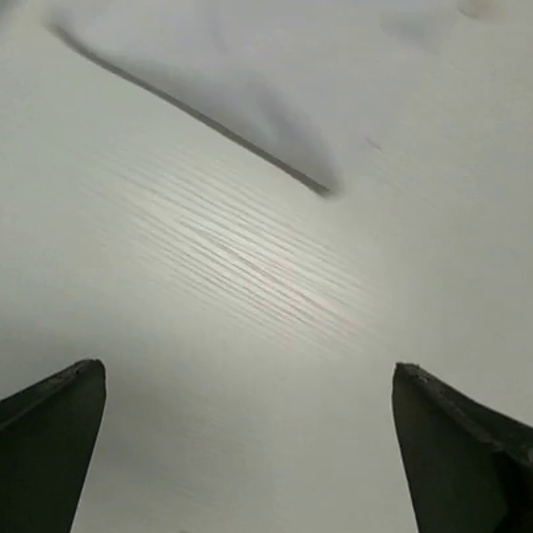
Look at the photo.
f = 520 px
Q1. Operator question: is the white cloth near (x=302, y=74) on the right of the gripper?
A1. Yep

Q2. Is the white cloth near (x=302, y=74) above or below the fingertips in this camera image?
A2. In the camera image, the white cloth near (x=302, y=74) is above the fingertips.

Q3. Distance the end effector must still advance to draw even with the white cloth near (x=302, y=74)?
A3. Looking down the gripper's axis, the fingertips are behind the white cloth near (x=302, y=74) by 262 millimeters.

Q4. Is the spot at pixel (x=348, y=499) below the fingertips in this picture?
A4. Yep.

